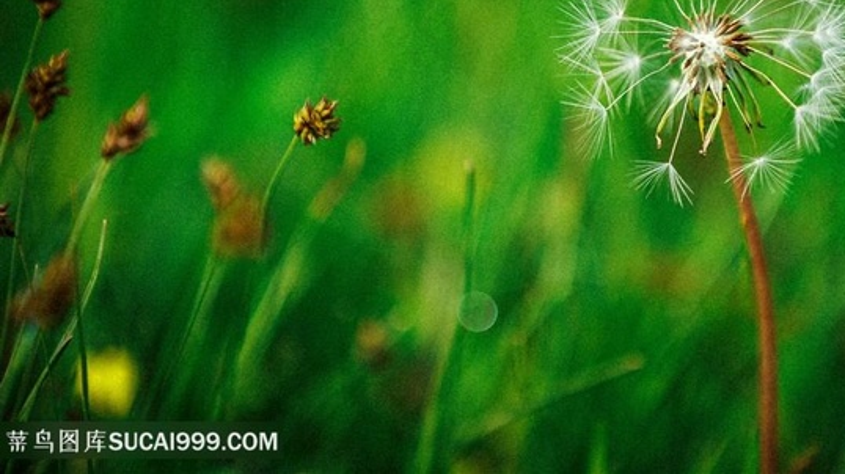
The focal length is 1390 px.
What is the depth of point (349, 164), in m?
0.280
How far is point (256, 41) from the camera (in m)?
0.301
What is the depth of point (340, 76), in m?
0.292
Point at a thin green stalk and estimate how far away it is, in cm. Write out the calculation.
Position in the image: (66, 330)
Opposite edges: (22, 421), (106, 218)
Size in pixels = sqrt((106 - 22)^2 + (421 - 218)^2) = 220 px
Real size: about 3.2 cm
Distance = focal length * real size / size in pixels = 1390 * 3.2 / 220 = 20.2 cm
